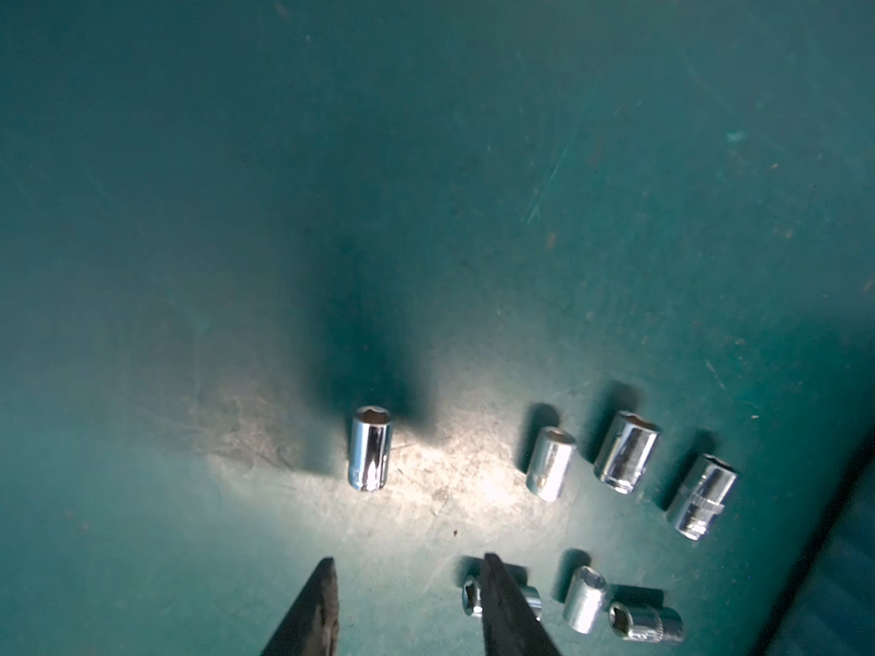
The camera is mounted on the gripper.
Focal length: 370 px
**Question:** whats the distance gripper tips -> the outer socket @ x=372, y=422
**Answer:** 0.030 m

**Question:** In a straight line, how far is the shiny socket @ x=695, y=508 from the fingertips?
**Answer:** 0.099 m

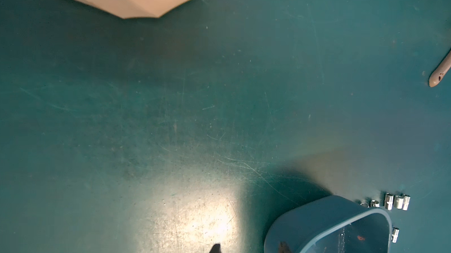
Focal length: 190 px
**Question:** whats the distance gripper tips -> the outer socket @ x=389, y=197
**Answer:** 0.346 m

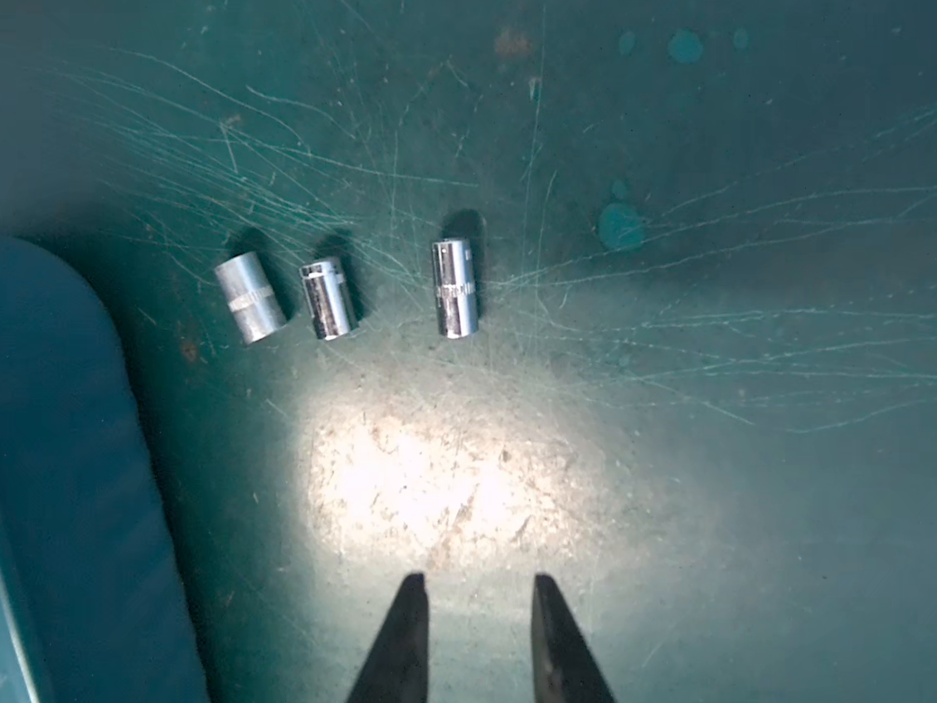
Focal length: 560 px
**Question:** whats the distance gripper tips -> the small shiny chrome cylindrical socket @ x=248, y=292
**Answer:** 0.107 m

